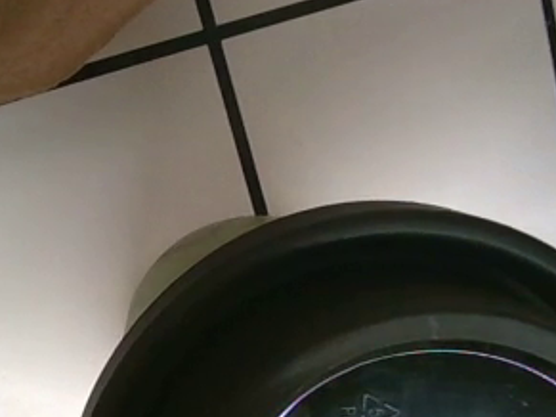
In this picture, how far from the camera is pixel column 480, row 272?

Around 108 millimetres.

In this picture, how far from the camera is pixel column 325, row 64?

Around 218 millimetres.

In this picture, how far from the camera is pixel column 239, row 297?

Around 99 millimetres.

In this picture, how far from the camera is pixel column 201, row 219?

Around 209 millimetres.

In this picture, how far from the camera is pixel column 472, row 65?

Around 233 millimetres.

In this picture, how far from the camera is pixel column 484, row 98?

Around 235 millimetres.

